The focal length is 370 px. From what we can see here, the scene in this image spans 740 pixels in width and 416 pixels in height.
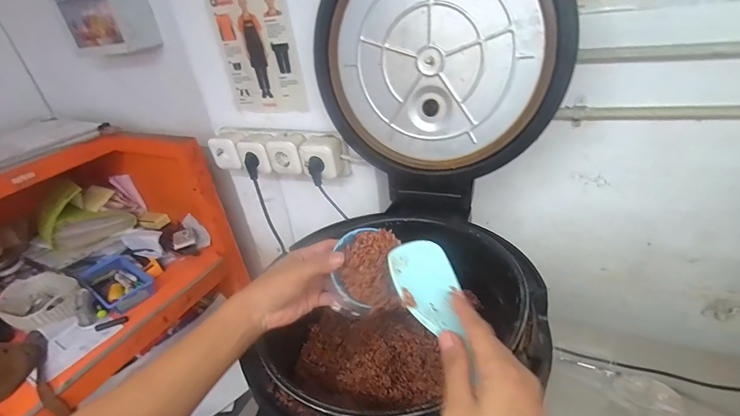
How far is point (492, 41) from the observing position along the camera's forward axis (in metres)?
0.568

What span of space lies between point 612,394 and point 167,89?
166.4cm

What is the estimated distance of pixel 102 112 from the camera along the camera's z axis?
1.530m

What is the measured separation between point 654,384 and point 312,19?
86.1 cm

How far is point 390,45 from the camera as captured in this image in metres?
0.627

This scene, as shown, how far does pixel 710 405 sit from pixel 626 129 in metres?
0.514

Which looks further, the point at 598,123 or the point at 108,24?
the point at 108,24

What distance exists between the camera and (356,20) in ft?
2.061

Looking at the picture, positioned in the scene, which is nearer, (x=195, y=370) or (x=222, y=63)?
(x=195, y=370)

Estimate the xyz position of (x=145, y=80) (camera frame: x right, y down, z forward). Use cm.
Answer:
(-86.1, -48.7, 141.2)

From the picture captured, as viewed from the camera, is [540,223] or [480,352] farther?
[540,223]

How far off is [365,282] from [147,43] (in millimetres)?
1280

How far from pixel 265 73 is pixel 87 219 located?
0.953 m

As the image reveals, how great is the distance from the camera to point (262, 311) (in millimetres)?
415

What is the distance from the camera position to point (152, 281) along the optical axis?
112.8 cm

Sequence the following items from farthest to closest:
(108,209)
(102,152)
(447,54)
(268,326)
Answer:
(108,209), (102,152), (447,54), (268,326)

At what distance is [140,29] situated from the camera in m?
1.267

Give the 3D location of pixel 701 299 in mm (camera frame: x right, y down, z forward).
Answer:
(749, 206, 832)

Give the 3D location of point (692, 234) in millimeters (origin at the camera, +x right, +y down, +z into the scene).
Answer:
(678, 55, 776)

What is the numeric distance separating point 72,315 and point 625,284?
1.436 meters

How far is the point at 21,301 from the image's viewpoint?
1063 mm

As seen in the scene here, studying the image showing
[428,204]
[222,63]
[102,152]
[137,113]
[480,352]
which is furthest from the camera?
[137,113]

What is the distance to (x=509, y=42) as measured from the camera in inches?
22.06
